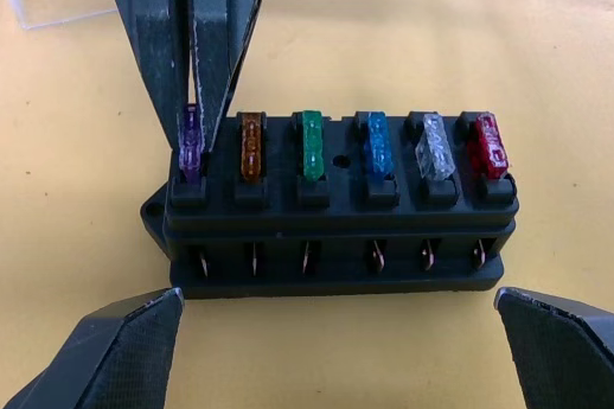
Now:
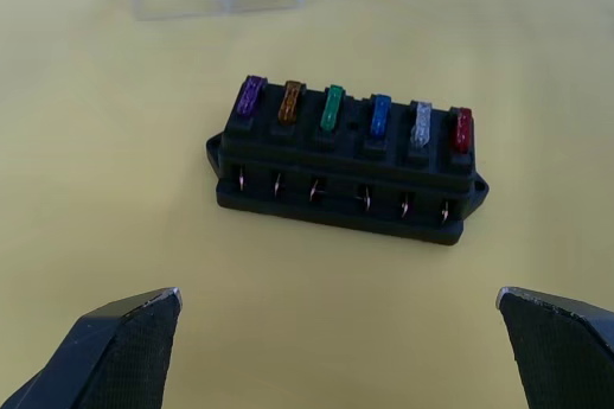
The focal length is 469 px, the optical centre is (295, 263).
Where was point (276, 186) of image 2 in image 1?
[254, 263]
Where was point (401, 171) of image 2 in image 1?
[422, 217]
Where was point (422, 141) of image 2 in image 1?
[445, 173]
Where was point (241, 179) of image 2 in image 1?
[203, 262]
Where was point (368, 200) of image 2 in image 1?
[380, 259]
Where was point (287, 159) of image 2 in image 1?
[264, 227]
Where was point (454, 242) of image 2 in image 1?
[493, 285]
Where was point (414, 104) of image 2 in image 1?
[417, 117]
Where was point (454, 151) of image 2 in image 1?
[488, 177]
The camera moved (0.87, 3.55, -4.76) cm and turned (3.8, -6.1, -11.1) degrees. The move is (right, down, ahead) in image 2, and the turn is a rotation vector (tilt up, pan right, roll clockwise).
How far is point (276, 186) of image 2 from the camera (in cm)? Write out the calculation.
Same point in image 1: (254, 263)
Lens distortion: small
Corrected for the turn = (254, 263) rotated by (-3.8, 6.1, 11.1) degrees = (301, 291)
Parallax in y = 291 - 186 = 105 px
Pixels from centre = 291 - 263 = 28 px
Depth = (focal length * move down - pixels from centre * move ahead) / parallax = (469 * 3.55 - 28 * (-4.76)) / 105 = (1664.95 - (-133.28)) / 105 = 1798.23 / 105 = 17.1 cm
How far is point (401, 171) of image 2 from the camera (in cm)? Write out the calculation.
Same point in image 1: (422, 217)
Lens distortion: small
Corrected for the turn = (422, 217) rotated by (-3.8, 6.1, 11.1) degrees = (480, 278)
Parallax in y = 278 - 171 = 107 px
Pixels from centre = 278 - 263 = 15 px
Depth = (focal length * move down - pixels from centre * move ahead) / parallax = (469 * 3.55 - 15 * (-4.76)) / 107 = (1664.95 - (-71.4)) / 107 = 1736.35 / 107 = 16.2 cm
